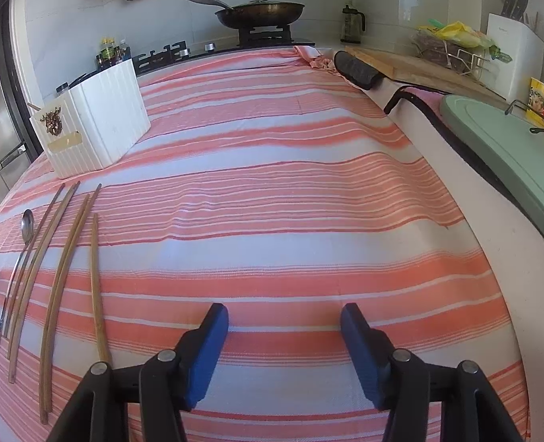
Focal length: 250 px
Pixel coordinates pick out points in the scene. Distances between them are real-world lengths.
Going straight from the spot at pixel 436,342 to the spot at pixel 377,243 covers 0.07 metres.
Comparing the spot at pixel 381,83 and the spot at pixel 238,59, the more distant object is the spot at pixel 238,59.
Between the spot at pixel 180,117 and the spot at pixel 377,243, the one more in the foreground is the spot at pixel 377,243.
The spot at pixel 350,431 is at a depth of 0.07 metres.
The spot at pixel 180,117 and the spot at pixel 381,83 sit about 0.29 metres from each other.
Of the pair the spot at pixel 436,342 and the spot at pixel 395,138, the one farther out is the spot at pixel 395,138.
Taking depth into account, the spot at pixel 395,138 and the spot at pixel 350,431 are 0.26 metres apart.
